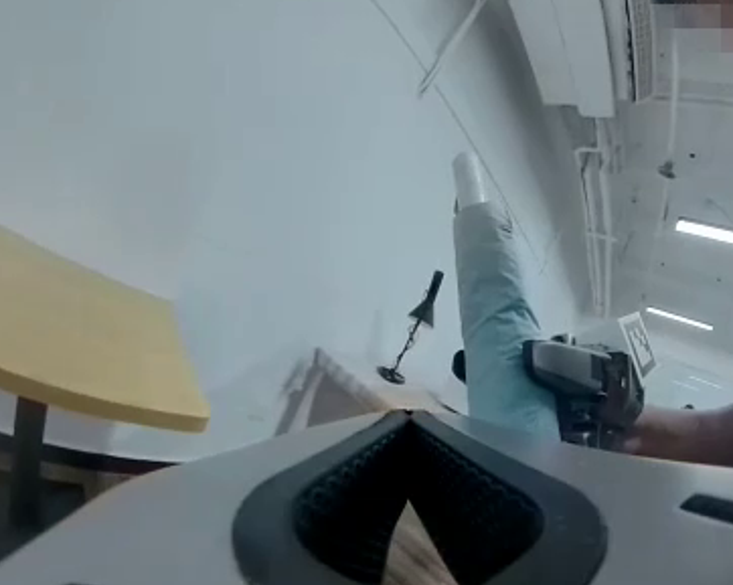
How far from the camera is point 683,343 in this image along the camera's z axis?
12.673ft

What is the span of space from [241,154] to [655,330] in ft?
22.239

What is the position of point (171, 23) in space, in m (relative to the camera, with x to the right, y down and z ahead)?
(-0.613, -0.767, 0.638)

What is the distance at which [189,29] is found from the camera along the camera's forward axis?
675 mm

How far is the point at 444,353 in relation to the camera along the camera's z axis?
6.924 ft

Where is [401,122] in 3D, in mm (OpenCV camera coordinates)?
(150, -785, 1271)

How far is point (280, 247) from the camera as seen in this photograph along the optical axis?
113.7 centimetres

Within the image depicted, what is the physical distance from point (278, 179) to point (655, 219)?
4.608m

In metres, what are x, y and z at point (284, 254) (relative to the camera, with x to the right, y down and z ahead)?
(-0.315, -0.143, 1.157)

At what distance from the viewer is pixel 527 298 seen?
220 millimetres

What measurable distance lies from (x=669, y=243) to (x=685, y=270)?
2.804 ft

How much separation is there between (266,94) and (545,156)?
2.487m

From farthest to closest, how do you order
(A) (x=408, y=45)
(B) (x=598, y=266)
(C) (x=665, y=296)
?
(C) (x=665, y=296)
(B) (x=598, y=266)
(A) (x=408, y=45)

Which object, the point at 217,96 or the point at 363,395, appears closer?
the point at 217,96

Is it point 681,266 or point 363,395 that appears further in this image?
point 681,266

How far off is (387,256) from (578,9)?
1688 millimetres

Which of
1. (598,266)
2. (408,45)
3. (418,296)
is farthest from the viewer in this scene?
(598,266)

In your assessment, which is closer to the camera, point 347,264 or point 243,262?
point 243,262

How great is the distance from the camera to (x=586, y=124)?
205.4cm

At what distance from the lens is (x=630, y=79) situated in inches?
45.67

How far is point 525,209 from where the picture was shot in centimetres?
230.3

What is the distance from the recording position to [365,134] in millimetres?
1185

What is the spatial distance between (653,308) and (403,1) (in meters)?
6.581
